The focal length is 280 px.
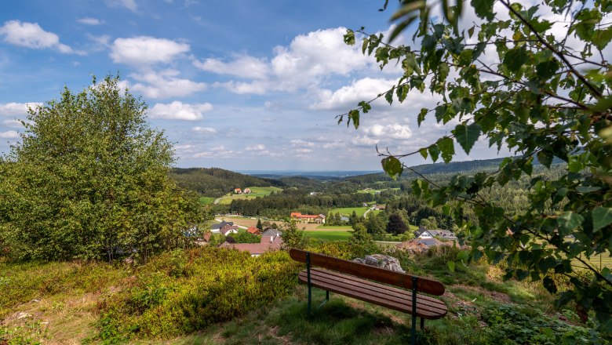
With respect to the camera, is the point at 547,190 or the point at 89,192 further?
the point at 89,192

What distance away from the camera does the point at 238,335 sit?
4.64 m

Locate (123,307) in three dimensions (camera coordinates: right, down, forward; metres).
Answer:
(-3.72, 2.76, 5.68)

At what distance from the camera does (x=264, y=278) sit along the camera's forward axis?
6676 millimetres

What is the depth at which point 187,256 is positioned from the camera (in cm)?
891

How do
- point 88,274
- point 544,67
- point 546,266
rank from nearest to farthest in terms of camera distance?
point 544,67
point 546,266
point 88,274

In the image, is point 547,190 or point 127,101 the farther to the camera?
point 127,101

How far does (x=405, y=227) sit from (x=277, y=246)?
66.0m

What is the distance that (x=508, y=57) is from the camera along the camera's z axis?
137cm

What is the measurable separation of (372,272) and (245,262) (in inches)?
190

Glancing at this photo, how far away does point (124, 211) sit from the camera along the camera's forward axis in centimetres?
988

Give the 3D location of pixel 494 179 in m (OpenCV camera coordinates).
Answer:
(1.18, 0.04, 1.75)

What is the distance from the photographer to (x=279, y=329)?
4.70m

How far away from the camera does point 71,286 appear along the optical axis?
297 inches

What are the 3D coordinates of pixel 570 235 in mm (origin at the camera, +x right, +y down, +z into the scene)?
(1560, 372, 1642)

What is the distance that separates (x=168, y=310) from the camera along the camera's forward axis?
210 inches

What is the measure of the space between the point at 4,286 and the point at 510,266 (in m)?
11.3

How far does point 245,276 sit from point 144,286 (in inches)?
87.2

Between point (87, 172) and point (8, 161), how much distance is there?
1017 cm

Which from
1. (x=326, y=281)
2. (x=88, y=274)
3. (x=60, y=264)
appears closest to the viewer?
(x=326, y=281)

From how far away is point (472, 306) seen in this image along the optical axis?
19.3 feet

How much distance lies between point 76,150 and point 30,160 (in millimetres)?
3311

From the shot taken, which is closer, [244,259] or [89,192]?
[244,259]
